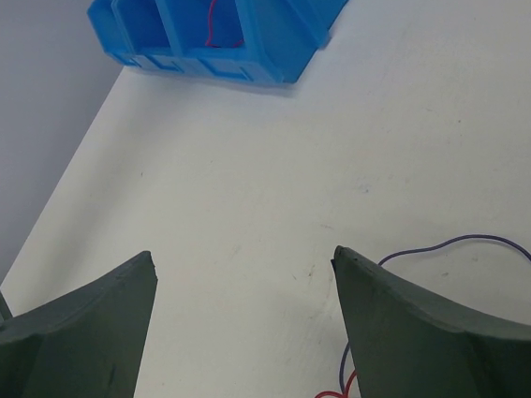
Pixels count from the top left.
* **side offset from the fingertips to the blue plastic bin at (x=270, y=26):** 2cm right
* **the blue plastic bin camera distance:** 30cm
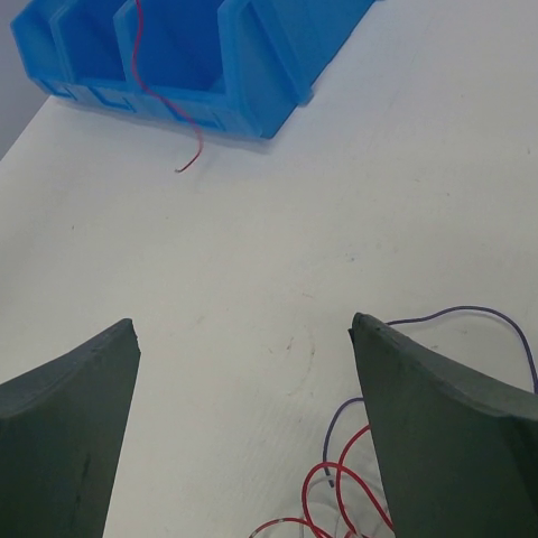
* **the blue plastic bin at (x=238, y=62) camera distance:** 31cm
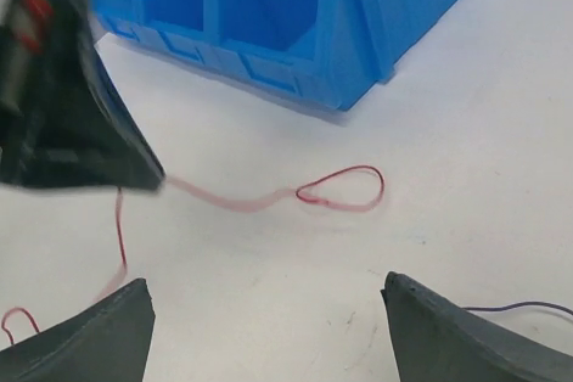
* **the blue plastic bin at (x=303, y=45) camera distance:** 49cm
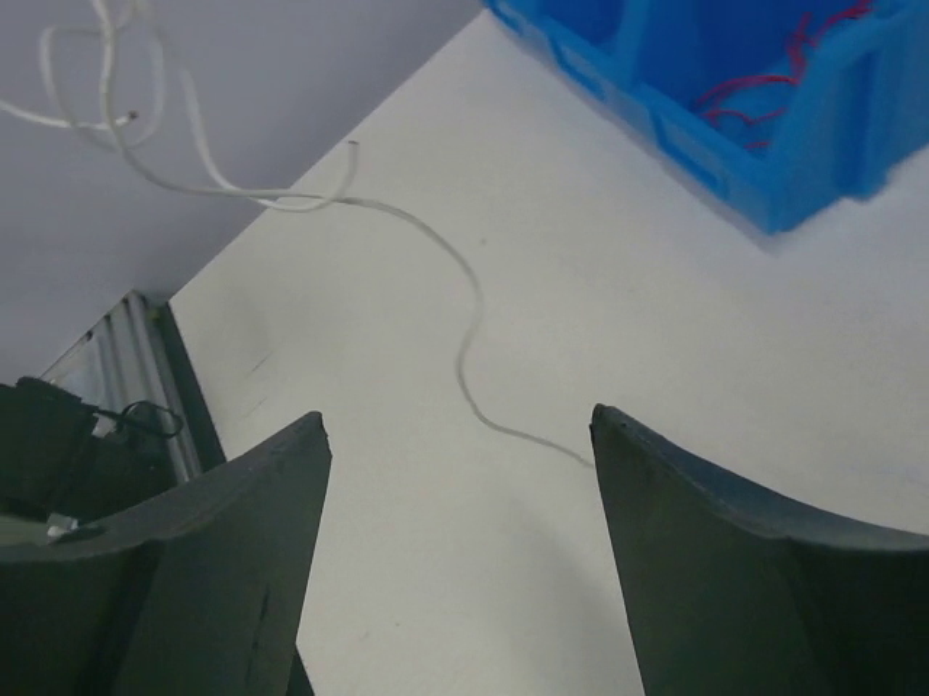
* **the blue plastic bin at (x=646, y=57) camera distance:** 36cm
